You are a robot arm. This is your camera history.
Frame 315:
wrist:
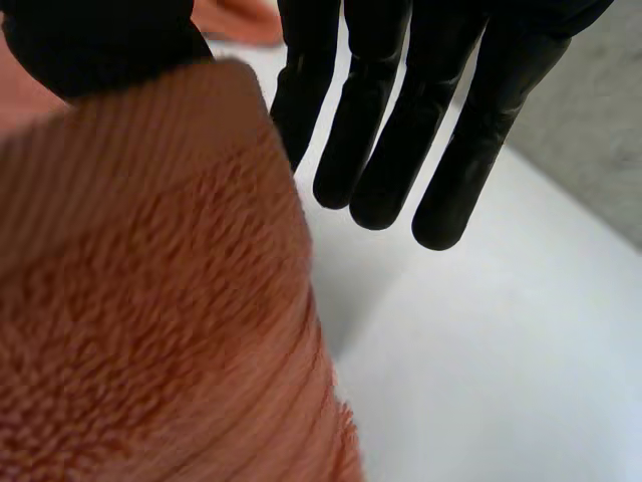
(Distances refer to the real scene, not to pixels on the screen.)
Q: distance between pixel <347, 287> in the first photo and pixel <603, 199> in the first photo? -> 49 cm
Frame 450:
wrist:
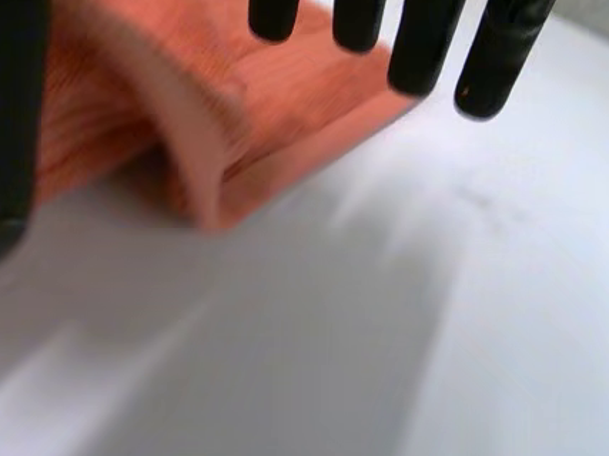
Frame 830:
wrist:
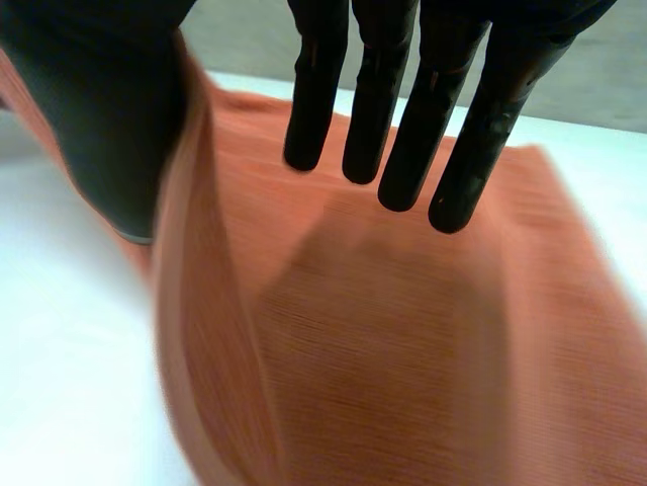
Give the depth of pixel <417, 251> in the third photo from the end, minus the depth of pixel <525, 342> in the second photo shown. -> 6 cm
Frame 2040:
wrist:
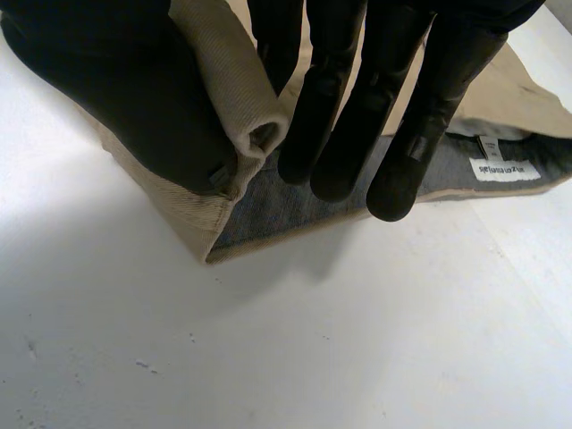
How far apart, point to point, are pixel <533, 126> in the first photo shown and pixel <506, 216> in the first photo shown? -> 24 cm
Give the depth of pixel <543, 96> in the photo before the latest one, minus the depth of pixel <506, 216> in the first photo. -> 21 cm
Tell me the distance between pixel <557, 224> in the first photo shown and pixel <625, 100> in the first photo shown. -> 19 cm
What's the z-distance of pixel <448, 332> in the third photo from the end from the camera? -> 20 cm
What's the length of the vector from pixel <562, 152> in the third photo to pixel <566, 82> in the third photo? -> 24 cm
